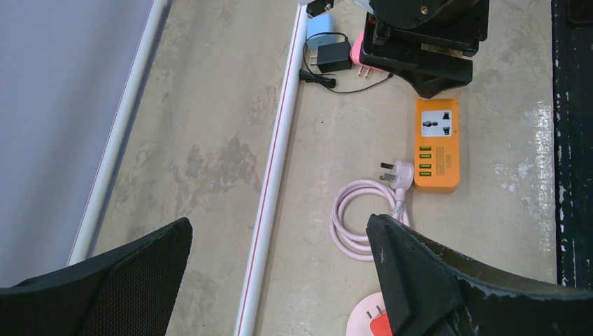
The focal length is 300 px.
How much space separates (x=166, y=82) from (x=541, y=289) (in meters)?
0.679

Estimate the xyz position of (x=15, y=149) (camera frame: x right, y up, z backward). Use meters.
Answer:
(-0.471, 0.035, -0.489)

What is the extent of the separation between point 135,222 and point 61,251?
156mm

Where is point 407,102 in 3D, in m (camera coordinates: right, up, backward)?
(0.146, 0.094, -0.412)

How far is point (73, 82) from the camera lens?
55.7 cm

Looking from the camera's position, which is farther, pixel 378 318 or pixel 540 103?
pixel 540 103

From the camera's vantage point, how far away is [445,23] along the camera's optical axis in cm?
23.0

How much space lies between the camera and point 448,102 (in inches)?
14.18

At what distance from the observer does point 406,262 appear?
113mm

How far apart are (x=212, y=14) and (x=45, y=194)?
0.467 metres

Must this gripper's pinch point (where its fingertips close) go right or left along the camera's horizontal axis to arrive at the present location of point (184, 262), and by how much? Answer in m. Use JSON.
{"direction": "left", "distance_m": 0.045}

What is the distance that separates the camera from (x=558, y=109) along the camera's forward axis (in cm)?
34.1

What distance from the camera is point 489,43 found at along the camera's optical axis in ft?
1.290

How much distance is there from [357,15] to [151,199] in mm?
479

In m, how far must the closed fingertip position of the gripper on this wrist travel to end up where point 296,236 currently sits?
0.279

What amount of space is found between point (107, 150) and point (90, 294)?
0.622 metres

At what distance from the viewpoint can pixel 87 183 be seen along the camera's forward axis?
0.586 metres

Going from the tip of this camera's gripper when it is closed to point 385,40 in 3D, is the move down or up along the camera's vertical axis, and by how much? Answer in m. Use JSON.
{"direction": "up", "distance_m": 0.129}

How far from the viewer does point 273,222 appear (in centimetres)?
43.8

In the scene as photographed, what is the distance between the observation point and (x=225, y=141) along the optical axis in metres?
0.515

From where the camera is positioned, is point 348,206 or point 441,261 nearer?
point 441,261

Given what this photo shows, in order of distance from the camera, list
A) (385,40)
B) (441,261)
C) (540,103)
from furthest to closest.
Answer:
(540,103) → (385,40) → (441,261)

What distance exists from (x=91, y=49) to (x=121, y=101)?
0.354 feet

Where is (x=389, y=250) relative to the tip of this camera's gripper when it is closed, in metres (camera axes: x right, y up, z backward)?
(0.047, -0.011, 0.015)

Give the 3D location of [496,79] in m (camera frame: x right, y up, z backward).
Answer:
(0.248, 0.116, -0.378)

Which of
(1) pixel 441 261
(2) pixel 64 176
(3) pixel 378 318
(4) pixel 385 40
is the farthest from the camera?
(2) pixel 64 176

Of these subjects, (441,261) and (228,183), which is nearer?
(441,261)
